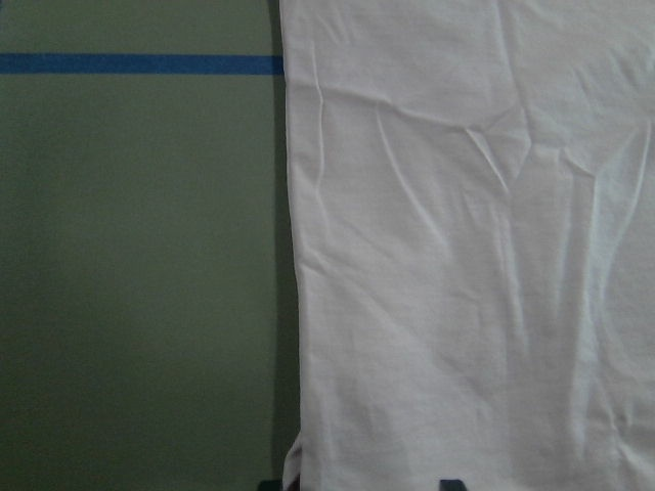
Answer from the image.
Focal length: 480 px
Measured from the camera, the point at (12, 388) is 17.6 centimeters away.
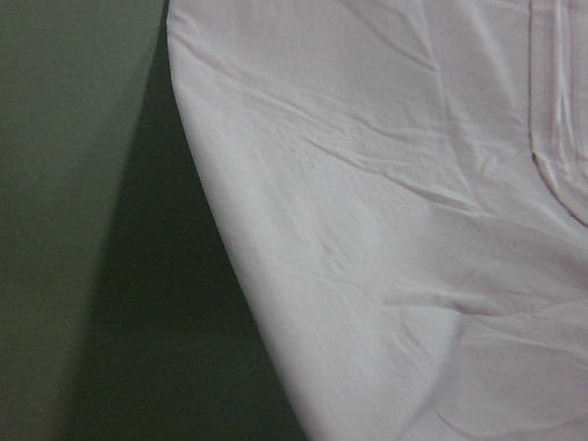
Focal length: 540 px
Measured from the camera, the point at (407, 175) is 37.0 centimeters away.
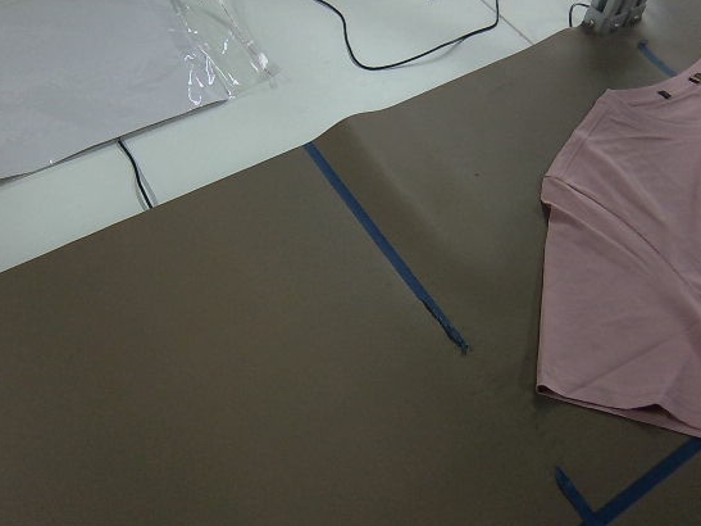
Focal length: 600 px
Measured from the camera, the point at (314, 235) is 52.4 centimeters away.
